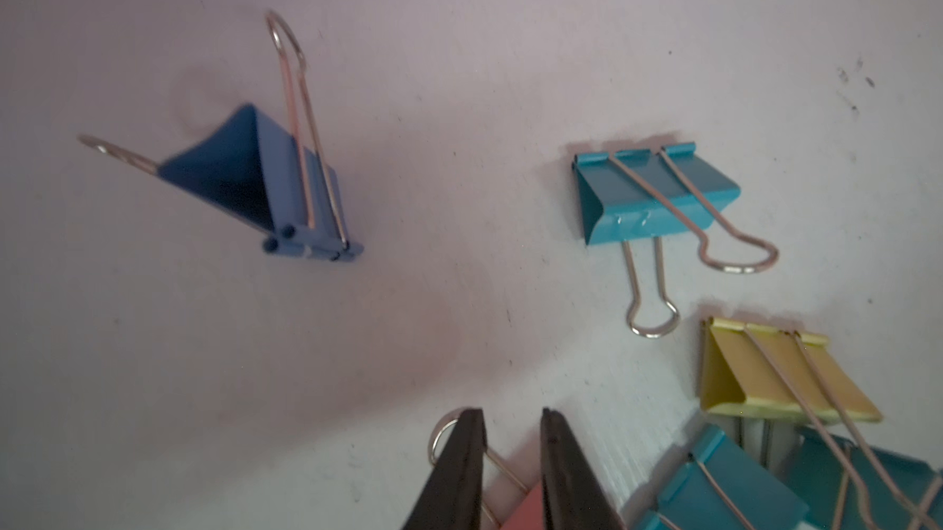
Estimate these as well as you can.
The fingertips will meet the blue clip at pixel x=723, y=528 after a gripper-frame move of 2.9 in to the right, 2.0 in down and 0.1 in forward.
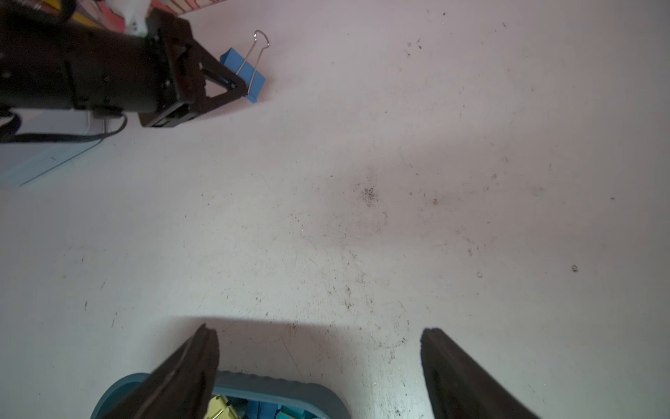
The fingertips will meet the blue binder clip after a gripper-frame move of 4.5 in to the left, 4.3 in up and 10.6 in forward.
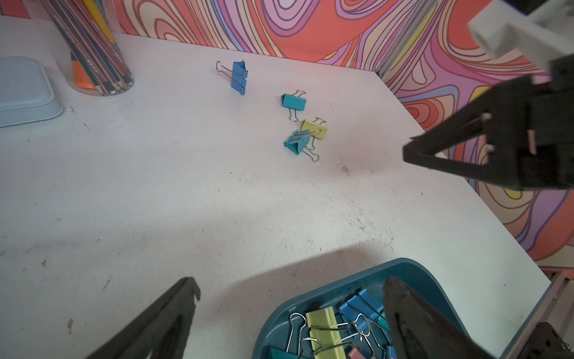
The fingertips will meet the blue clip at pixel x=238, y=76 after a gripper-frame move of 3.9 in to the left, 2.9 in up and 14.8 in forward.
